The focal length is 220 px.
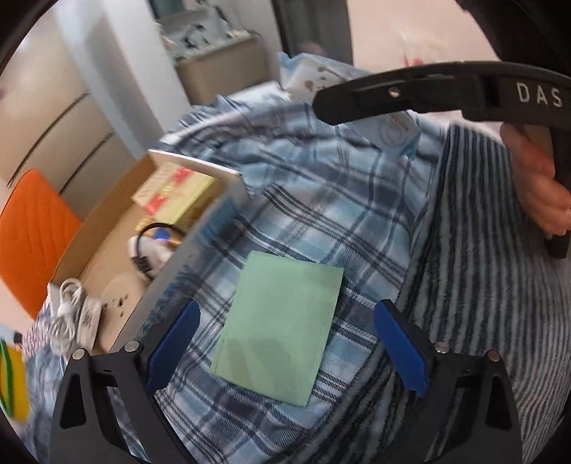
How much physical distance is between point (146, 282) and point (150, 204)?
0.231 ft

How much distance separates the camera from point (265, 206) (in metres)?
0.186

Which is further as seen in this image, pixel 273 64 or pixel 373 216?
pixel 273 64

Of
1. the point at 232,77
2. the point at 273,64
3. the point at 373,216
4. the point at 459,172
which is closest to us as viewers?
the point at 459,172

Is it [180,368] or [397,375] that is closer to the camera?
[397,375]

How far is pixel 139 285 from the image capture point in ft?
0.518

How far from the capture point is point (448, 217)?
111 millimetres

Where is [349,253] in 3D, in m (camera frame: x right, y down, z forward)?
(0.047, 0.011, 0.155)

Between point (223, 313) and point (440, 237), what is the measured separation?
0.155 meters

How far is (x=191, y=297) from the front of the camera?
15.8cm

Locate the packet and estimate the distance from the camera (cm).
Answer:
[396,132], 8.6 cm

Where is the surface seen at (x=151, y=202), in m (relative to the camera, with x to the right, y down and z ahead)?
(-0.120, -0.033, 0.170)

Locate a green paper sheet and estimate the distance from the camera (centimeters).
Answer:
(281, 328), 13.1 centimeters

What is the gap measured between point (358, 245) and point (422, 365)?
111 mm

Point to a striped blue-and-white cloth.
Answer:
[492,303]

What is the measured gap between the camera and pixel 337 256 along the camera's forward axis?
155mm

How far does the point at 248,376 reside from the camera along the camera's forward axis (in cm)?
12.0

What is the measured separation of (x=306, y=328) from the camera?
129 mm

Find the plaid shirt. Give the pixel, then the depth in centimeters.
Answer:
(321, 199), 18.6 centimeters

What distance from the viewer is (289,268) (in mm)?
153
